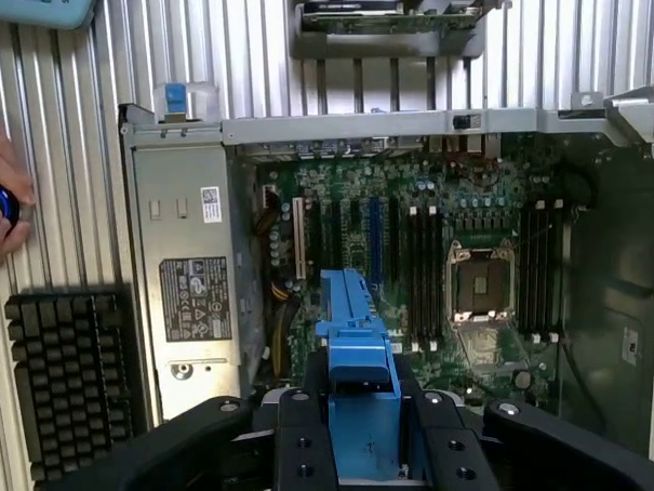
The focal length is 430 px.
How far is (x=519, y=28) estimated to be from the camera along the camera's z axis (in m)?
0.46

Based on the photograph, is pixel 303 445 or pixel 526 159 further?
pixel 526 159

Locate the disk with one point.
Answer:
(357, 329)

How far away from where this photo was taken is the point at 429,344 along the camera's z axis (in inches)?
18.41

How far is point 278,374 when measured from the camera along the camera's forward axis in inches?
15.69

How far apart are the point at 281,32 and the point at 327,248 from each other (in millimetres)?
234

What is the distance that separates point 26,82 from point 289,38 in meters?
0.29

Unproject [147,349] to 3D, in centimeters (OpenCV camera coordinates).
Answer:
(-13.5, 7.9, 31.8)

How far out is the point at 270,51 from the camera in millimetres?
452

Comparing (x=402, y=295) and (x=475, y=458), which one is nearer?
(x=475, y=458)

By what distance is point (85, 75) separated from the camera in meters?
0.45

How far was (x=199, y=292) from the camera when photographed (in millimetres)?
318

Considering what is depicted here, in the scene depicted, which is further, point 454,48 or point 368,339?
point 454,48

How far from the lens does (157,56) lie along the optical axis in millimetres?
448

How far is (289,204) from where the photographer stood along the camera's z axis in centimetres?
45.4

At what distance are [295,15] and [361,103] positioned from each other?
11.0 cm

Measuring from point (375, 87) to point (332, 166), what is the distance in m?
0.10

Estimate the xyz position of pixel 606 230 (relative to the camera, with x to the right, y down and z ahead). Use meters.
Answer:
(0.262, -0.014, 0.397)
